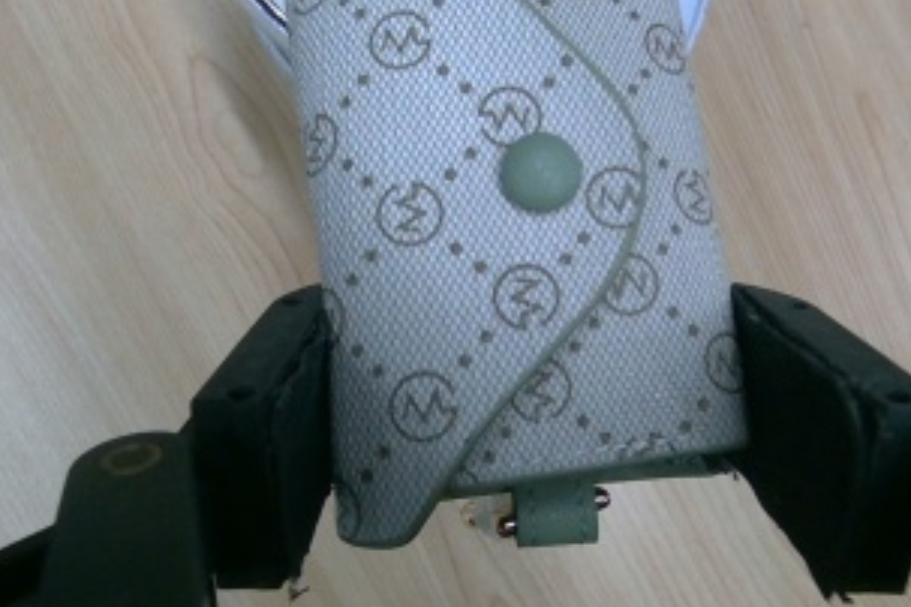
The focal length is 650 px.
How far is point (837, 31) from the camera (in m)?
0.258
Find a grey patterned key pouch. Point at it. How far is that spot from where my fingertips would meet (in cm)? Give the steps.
Where the fingertips would meet: at (531, 335), depth ≈ 11.2 cm
Grey patterned key pouch: at (536, 368), depth ≈ 8.2 cm
Ahead = object depth - fingertip depth = 8.2 - 11.2 = -3.0 cm
Right of the fingertips ≈ -0.2 cm
Down from the fingertips ≈ 0.2 cm
Straight-line distance = √(ahead² + right² + down²) = √((-3.0)² + (-0.2)² + 0.2²) = 3.0 cm
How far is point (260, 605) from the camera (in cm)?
21.9
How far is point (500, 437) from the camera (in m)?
0.082
